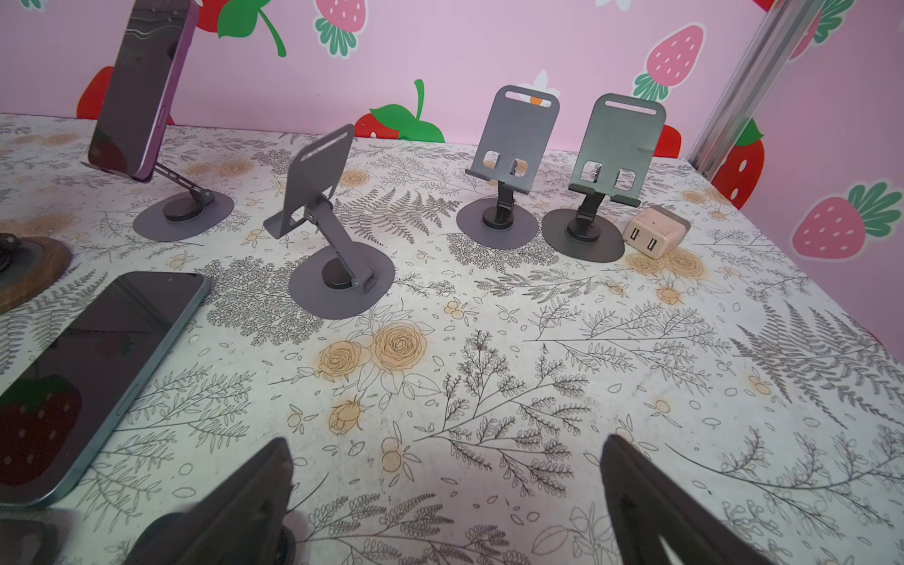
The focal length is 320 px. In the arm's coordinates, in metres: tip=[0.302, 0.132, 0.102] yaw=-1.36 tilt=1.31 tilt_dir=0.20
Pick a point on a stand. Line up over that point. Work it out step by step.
Stand: pixel (497, 224)
Going straight down, the gripper lands at: (437, 533)
Offset right in the image ≈ 0.060 m
Offset up in the image ≈ 0.236 m
Image right, in the arm's axes = (cos(yaw), sin(yaw)) = (cos(-1.36), sin(-1.36)) = (0.209, -0.978)
Image up, in the arm's axes = (-sin(yaw), cos(yaw)) = (0.978, 0.209)
Move = offset right * image right + offset up * image up = 0.060 * (0.209, -0.978) + 0.236 * (0.978, 0.209) = (0.243, -0.009) m
Target = tip + move = (0.302, 0.132) + (0.243, -0.009) = (0.545, 0.123) m
Distance to move = sqrt(0.243^2 + (-0.009)^2) = 0.243 m
Lined up already (within 0.02 m)? 0.243 >= 0.02, so no
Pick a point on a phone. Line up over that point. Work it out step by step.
Phone: pixel (101, 367)
Going straight down, the gripper lands at: (437, 533)
Offset right in the image ≈ -0.210 m
Offset up in the image ≈ 0.077 m
Image right, in the arm's axes = (cos(yaw), sin(yaw)) = (cos(-1.36), sin(-1.36)) = (0.209, -0.978)
Image up, in the arm's axes = (-sin(yaw), cos(yaw)) = (0.978, 0.209)
Move = offset right * image right + offset up * image up = -0.210 * (0.209, -0.978) + 0.077 * (0.978, 0.209) = (0.031, 0.221) m
Target = tip + move = (0.302, 0.132) + (0.031, 0.221) = (0.333, 0.353) m
Distance to move = sqrt(0.031^2 + 0.221^2) = 0.223 m
Lined up already (within 0.02 m)? 0.223 >= 0.02, so no
